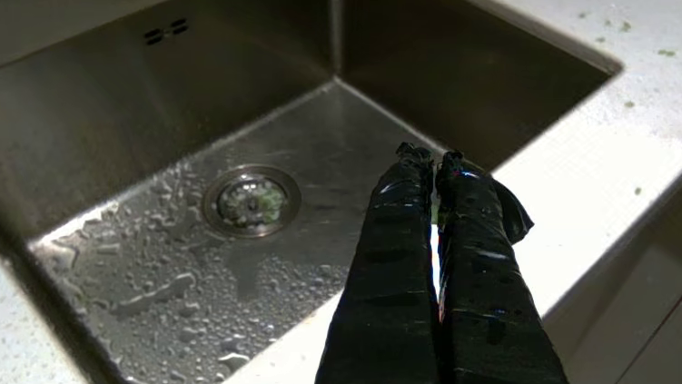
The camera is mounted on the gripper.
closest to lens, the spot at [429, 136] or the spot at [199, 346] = spot at [199, 346]
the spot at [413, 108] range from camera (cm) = 73.9
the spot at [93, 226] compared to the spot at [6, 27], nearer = spot at [6, 27]
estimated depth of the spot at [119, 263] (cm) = 65.8
